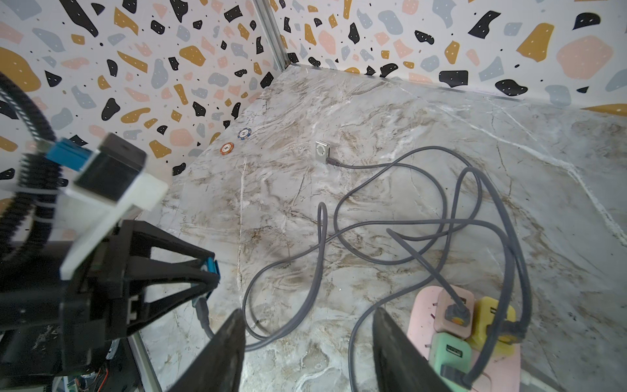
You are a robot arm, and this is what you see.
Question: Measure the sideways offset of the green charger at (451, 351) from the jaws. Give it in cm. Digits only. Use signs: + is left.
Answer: -12.5

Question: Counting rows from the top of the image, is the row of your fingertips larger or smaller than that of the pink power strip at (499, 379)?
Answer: smaller

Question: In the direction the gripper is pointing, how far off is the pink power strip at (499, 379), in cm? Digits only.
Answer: 5.3

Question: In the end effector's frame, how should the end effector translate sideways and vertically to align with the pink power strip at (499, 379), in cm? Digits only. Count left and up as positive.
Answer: [-18.0, -15.2]

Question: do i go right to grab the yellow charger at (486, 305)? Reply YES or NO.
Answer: YES

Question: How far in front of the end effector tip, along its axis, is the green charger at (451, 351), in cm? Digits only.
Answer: 5.4

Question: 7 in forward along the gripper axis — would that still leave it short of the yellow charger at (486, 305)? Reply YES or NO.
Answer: NO

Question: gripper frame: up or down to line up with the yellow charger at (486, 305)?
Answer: down

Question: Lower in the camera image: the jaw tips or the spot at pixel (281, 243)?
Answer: the jaw tips

